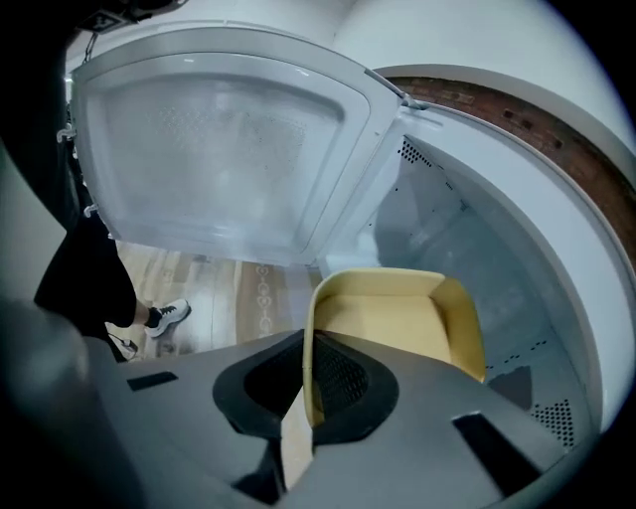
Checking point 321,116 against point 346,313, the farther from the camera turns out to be point 346,313.
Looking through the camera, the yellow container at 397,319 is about 13.8 cm away.
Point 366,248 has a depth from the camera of 25.1 cm.
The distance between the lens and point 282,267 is 23.1 cm.
